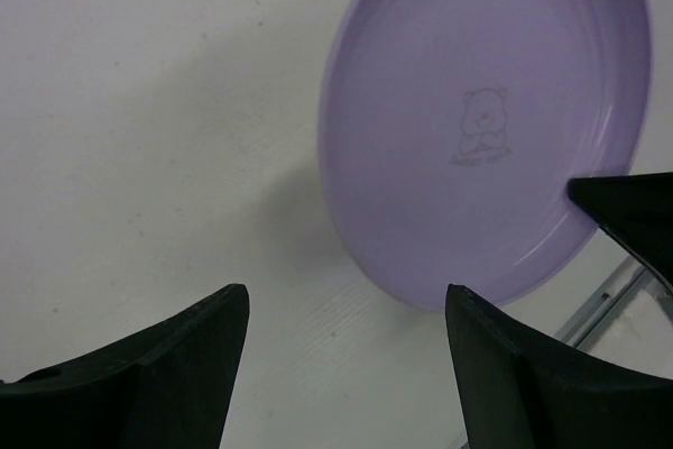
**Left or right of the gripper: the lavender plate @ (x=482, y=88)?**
right

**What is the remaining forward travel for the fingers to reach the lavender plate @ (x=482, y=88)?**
0.125 m

